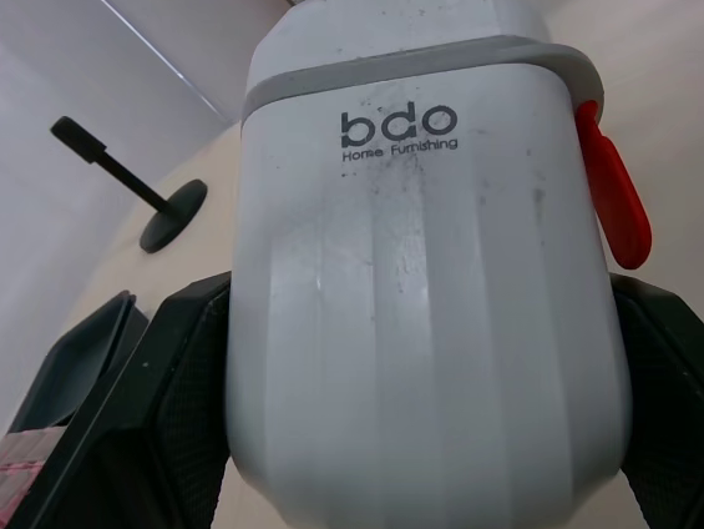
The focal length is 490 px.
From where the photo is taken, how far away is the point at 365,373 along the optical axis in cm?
6.6

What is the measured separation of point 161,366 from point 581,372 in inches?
2.17

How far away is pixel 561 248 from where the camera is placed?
6.9 cm

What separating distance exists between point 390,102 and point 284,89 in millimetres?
21

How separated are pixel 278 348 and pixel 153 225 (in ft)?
1.76

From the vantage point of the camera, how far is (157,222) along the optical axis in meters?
0.56

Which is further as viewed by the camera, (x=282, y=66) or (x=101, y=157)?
(x=101, y=157)

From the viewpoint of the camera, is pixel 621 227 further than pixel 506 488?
Yes

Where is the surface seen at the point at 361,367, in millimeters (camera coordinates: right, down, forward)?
(1, 14, 66)

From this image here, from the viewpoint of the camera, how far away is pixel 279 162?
0.274 feet

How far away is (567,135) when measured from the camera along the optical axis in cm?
7.9

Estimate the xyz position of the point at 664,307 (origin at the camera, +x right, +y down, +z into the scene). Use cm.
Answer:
(4.7, 0.6, 7.1)

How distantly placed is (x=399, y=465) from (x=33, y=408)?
42.2 centimetres

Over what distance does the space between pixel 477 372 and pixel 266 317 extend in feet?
0.10

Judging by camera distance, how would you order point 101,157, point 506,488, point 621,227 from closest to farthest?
point 506,488
point 621,227
point 101,157

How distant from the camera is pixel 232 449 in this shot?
0.242ft

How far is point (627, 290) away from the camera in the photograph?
3.07 inches

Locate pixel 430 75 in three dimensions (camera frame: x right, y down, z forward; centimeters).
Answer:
(1.3, -3.2, 8.2)

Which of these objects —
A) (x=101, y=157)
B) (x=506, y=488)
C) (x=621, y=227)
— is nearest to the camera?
(x=506, y=488)

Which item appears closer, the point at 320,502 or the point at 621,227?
the point at 320,502

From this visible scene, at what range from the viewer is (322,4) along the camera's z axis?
9.8cm

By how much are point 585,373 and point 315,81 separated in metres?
0.07

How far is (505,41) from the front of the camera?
0.08m
